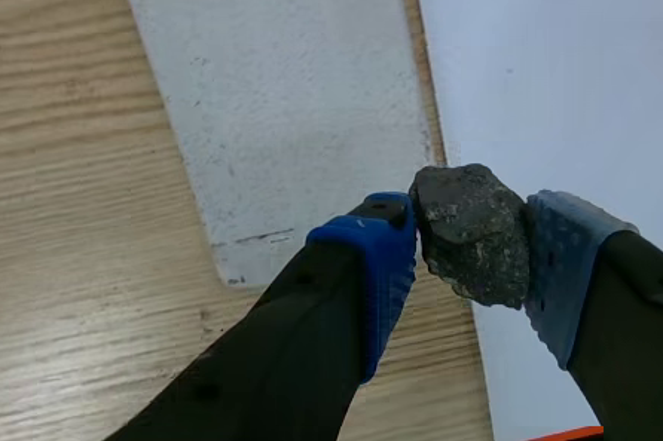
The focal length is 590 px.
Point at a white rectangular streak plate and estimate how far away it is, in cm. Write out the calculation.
Pixel: (272, 51)
Opposite edges: (160, 90), (404, 16)
Size in pixels = √((404 − 160)² + (90 − 16)²) = 255 px
Actual size ≈ 5.9 cm
Distance from the camera = focal length × actual size ÷ size in pixels = 590 × 5.9 ÷ 255 = 13.7 cm
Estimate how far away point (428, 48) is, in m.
0.15
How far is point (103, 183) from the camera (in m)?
0.15
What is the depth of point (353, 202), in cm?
14.6
